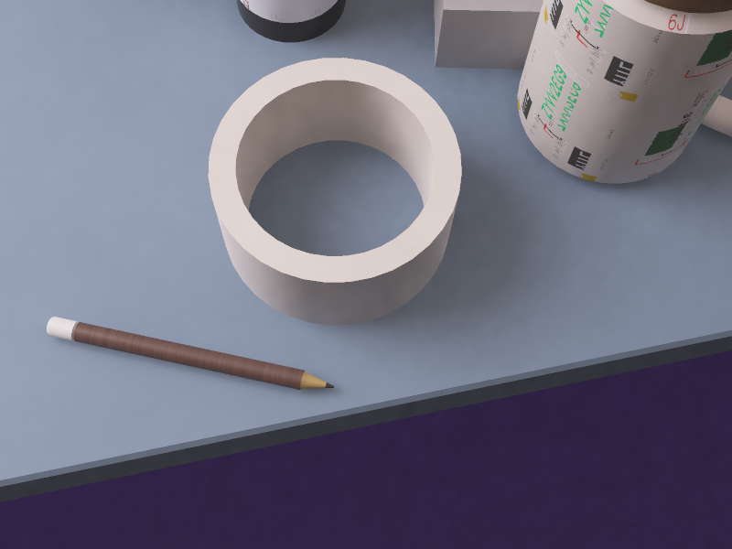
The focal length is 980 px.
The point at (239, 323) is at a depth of 40.1 centimetres.
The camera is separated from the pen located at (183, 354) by 38.7 centimetres.
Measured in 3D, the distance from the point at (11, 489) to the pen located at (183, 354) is 8.5 centimetres.
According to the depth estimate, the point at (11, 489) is 38.4 centimetres from the camera.
